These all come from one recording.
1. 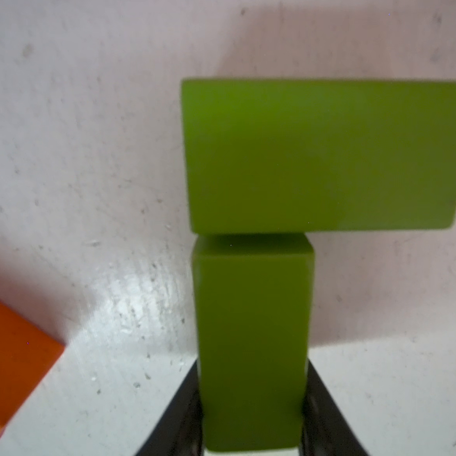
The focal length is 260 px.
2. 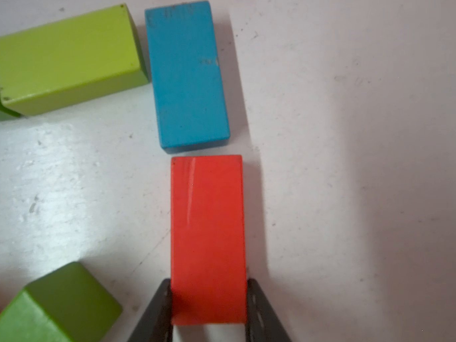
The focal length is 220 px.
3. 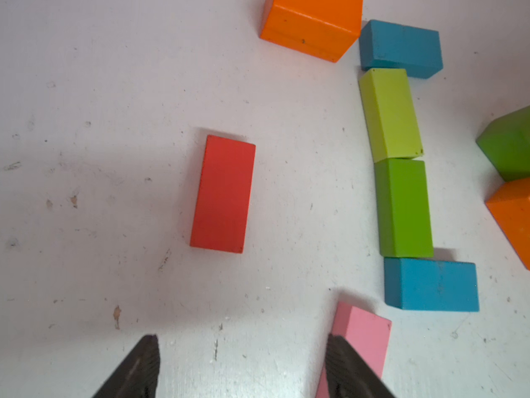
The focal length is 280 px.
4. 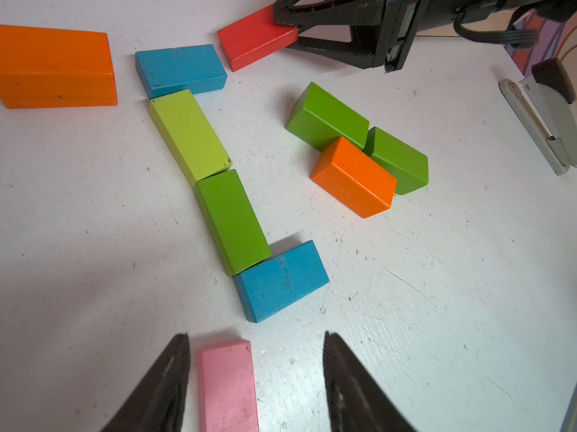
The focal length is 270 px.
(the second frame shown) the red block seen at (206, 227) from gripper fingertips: 0.029 metres
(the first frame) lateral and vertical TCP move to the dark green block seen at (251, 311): 0.001 metres left / 0.039 metres up
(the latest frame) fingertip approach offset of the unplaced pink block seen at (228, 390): 0.021 metres
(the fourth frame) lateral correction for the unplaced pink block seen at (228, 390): 0.014 metres left
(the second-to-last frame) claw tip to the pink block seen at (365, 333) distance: 0.102 metres
